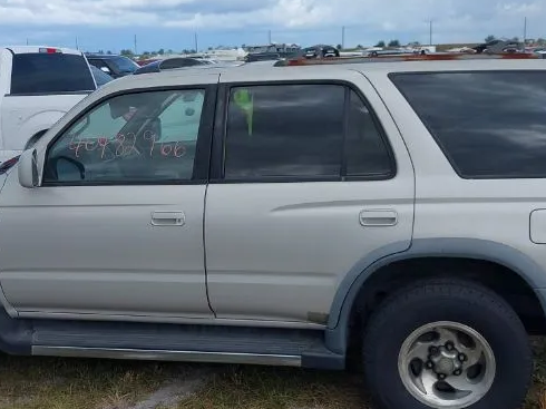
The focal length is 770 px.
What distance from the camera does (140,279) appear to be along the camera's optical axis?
150 inches

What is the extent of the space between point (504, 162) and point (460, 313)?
0.72 m

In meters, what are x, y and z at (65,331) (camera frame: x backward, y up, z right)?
(-4.02, -0.67, -1.10)

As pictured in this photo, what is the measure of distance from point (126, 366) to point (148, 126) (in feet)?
4.90

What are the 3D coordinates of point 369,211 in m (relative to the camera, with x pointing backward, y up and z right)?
(-3.56, -0.03, 0.44)

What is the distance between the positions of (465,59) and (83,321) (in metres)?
2.38

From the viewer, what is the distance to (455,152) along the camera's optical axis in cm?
360

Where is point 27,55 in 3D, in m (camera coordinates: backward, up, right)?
(-8.71, 1.72, -2.82)

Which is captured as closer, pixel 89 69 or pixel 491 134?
pixel 491 134

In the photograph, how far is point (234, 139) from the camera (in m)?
3.81

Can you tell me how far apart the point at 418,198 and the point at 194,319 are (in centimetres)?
126

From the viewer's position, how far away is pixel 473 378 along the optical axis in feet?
12.1

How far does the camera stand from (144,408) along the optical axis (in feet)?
13.2

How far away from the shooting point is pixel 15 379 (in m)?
4.37

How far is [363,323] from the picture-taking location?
399 centimetres

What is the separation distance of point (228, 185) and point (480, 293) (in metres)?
1.28

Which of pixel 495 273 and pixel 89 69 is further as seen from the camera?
pixel 89 69

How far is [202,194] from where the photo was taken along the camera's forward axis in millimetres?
3725

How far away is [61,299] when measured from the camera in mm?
3947

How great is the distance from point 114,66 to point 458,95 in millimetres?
16187
